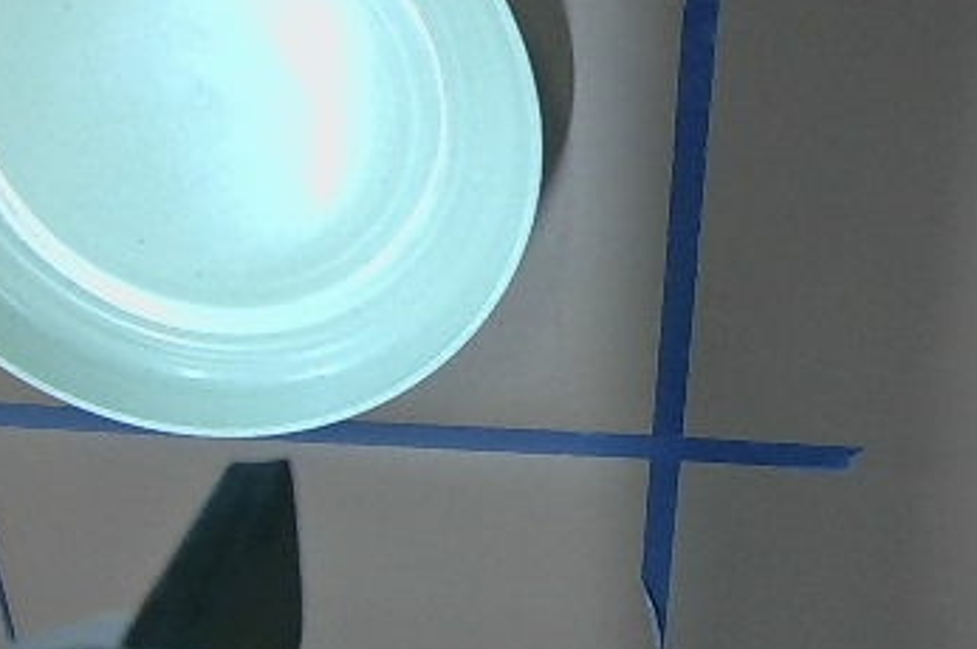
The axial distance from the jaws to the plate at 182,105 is 219 millimeters.
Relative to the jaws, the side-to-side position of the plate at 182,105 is 134 millimeters to the left.
